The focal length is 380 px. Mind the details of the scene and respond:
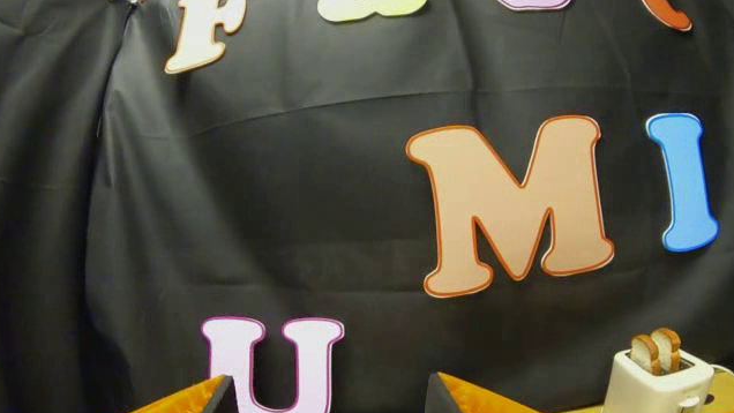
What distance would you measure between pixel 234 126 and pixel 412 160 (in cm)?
35.5

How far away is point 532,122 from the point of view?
58.5 cm

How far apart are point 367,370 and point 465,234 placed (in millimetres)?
321

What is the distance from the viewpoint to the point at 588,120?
1.819ft

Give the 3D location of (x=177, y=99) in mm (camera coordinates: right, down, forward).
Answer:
(-426, -281, 729)

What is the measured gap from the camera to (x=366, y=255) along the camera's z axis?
609 mm

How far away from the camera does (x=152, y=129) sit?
730mm

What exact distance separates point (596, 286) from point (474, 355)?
0.25 meters

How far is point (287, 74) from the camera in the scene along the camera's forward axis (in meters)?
0.68

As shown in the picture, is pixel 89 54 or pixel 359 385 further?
pixel 89 54

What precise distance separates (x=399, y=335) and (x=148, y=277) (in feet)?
1.78

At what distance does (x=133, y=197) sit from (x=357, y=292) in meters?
0.55

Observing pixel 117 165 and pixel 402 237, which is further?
pixel 117 165

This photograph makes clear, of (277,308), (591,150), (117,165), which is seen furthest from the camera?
(117,165)

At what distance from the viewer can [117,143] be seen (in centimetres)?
73.4

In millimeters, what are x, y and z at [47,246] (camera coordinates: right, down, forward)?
(-703, 95, 587)

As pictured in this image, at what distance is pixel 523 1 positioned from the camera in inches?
24.64

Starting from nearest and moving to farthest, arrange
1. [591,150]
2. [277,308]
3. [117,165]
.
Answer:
[591,150] → [277,308] → [117,165]

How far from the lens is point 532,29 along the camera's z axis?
0.61 m

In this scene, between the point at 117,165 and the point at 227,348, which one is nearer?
the point at 227,348

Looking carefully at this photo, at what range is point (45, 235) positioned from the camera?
58.8 cm

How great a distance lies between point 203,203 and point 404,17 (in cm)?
58.5

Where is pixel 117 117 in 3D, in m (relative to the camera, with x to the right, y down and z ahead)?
(-0.622, -0.264, 0.751)
